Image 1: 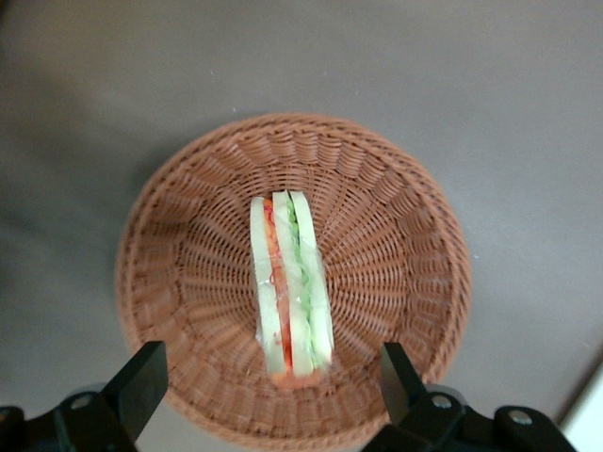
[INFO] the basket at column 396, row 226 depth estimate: 0.34 m.
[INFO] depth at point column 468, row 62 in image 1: 0.33 m.
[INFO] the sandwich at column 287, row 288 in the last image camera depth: 0.26 m.
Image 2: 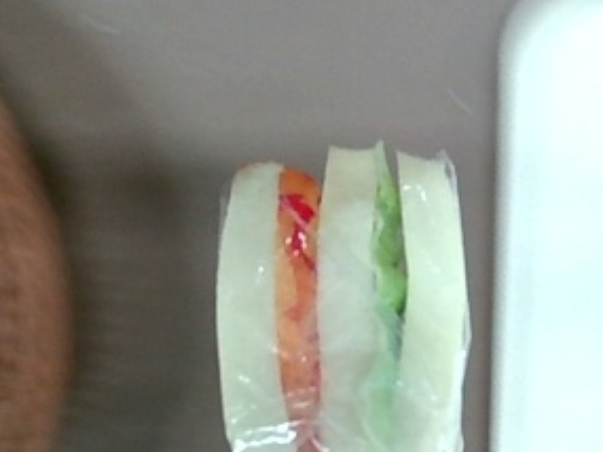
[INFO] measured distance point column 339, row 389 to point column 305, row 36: 0.22 m.
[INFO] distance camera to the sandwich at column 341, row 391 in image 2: 0.14 m.
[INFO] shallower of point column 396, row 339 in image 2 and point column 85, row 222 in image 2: Point column 396, row 339 in image 2.
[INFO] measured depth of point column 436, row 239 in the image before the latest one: 0.30 m.
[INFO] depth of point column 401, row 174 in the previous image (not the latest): 0.29 m.
